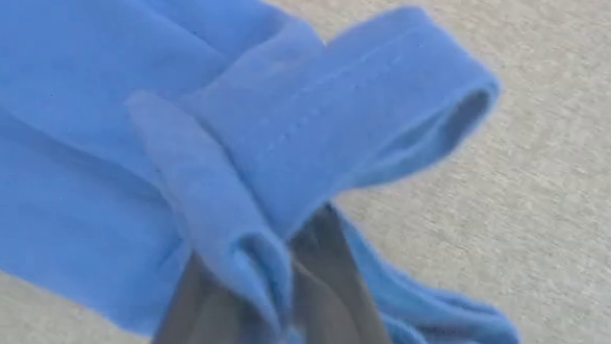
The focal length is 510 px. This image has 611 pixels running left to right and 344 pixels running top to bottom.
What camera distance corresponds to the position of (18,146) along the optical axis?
0.186 meters

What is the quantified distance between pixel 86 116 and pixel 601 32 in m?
0.197

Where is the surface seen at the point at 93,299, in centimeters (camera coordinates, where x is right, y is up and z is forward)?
(-7.9, -4.8, 19.1)

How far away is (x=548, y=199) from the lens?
0.203 metres

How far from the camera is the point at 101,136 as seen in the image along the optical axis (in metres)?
0.180

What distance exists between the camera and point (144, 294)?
18.8 centimetres

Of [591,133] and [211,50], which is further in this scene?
[591,133]

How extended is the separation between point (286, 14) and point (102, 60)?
0.230 ft

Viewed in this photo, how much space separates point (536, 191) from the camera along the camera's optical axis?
203 millimetres

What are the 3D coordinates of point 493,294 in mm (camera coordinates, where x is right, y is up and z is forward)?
(68, -44, 201)

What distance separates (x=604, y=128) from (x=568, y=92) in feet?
0.062

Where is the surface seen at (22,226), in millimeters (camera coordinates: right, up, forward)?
(-107, -21, 188)

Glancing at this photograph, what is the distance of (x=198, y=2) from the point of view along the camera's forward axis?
0.184 meters

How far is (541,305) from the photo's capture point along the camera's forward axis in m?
0.203

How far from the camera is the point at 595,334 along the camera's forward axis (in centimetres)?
20.5

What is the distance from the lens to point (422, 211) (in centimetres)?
19.9

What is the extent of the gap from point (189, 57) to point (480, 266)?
131mm

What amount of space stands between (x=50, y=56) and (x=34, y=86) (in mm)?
12
